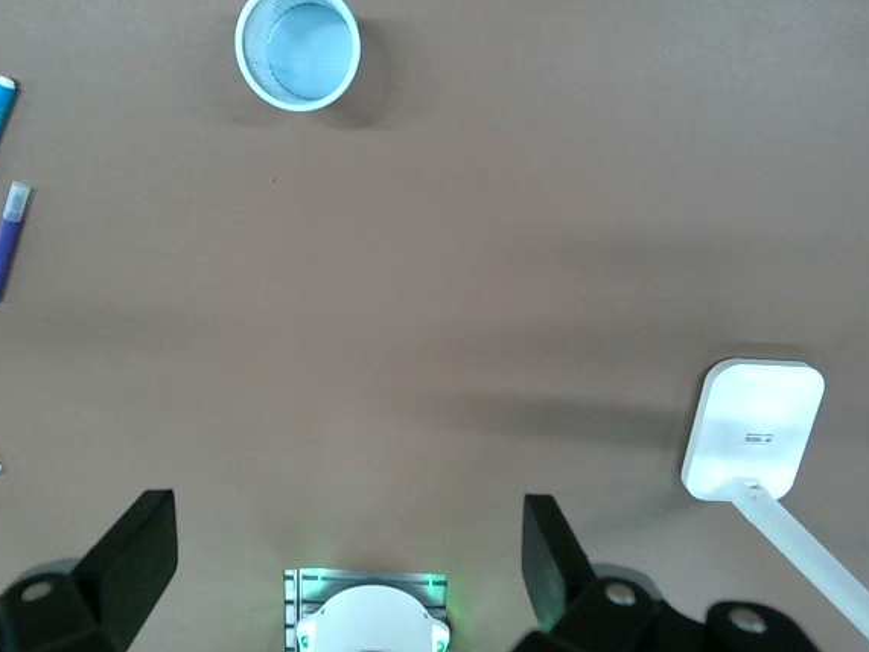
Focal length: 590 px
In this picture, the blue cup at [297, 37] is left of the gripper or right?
left
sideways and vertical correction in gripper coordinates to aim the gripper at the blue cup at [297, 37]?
left: 2.7 inches; up: 9.4 inches
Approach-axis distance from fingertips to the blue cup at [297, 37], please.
about 14.7 inches
